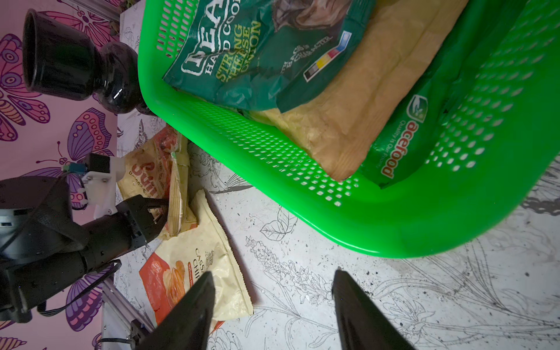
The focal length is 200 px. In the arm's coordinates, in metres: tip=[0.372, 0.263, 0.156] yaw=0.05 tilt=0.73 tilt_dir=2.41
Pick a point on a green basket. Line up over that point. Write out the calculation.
Green basket: pixel (333, 218)
Spot straight below the gripper: (347, 224)
Offset right in the image ≈ 0.013 m (measured parallel to the ground, though from here the point appears left of the landing spot)
Offset up in the image ≈ 0.023 m
Image right, in the arm's axes = (cos(yaw), sin(yaw)) = (cos(0.05), sin(0.05)) = (0.999, 0.050)
Image up, in the arm's axes = (-sin(yaw), cos(yaw)) = (-0.050, 0.999)
Move = offset right · image right + offset up · image up = 0.013 · (0.999, 0.050) + 0.023 · (-0.050, 0.999) = (0.012, 0.024) m
New position = tip + move = (0.372, 0.263) + (0.012, 0.024) = (0.384, 0.287) m
Length of the move = √(0.012² + 0.024²) = 0.027 m
Lined up before moving (within 0.02 m)? 0.027 ≥ 0.02, so no
